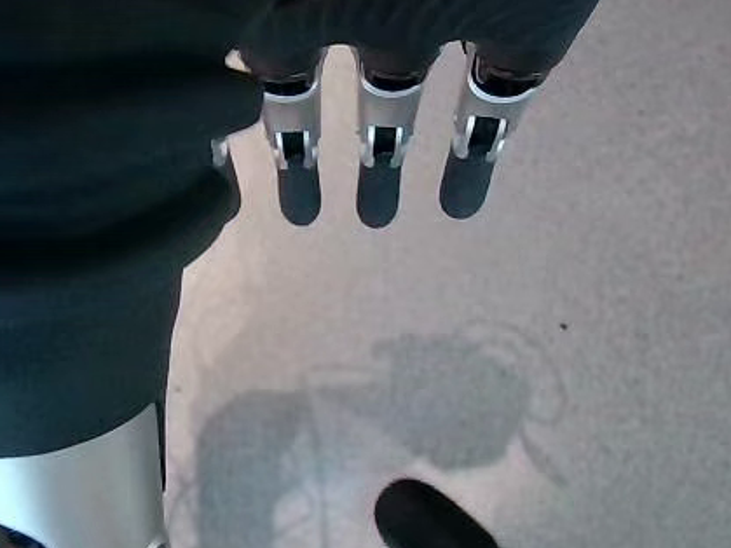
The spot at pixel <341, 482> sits 505 millimetres from the camera.
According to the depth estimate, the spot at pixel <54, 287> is 60 millimetres from the camera.
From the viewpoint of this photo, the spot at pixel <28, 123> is 52 millimetres away.
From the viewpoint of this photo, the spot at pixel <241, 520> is 513 millimetres away.
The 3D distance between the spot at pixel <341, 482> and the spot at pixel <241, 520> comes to 109 millimetres.
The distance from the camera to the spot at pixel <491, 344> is 518 millimetres.
